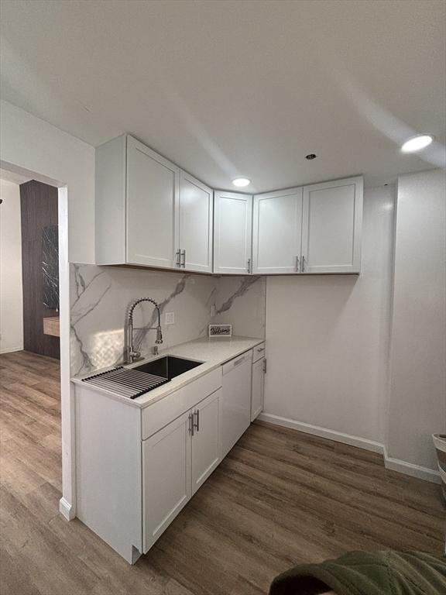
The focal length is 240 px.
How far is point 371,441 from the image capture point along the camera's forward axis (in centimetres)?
228

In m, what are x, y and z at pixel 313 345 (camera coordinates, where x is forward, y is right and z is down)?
(2.50, 0.94, 0.50)

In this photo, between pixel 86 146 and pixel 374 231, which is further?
pixel 374 231

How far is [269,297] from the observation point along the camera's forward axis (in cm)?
269

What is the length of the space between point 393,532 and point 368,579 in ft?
5.16

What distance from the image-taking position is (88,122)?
4.41 ft

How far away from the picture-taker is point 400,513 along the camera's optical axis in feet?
5.39

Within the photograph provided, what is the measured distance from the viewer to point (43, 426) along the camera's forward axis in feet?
8.12

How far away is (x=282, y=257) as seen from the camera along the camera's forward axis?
90.7 inches

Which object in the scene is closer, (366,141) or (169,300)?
(366,141)

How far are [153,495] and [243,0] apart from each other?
2109mm

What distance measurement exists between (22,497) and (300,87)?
2982mm

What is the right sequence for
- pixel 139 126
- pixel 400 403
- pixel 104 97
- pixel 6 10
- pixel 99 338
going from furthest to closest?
pixel 400 403 → pixel 99 338 → pixel 139 126 → pixel 104 97 → pixel 6 10

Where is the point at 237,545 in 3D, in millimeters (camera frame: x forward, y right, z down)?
(1398, 83, 1441)

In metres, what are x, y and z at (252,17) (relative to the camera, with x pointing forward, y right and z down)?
(0.81, 0.10, -0.95)

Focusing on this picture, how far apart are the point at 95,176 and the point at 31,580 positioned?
226cm

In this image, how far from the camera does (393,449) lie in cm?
205

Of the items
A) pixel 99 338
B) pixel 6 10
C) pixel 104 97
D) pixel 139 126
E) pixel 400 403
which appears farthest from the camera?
pixel 400 403

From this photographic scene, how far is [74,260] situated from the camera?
1495mm

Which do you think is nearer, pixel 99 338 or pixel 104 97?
pixel 104 97

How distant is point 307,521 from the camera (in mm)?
1562

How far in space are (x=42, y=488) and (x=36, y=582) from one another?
26.8 inches

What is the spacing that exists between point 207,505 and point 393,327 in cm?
197
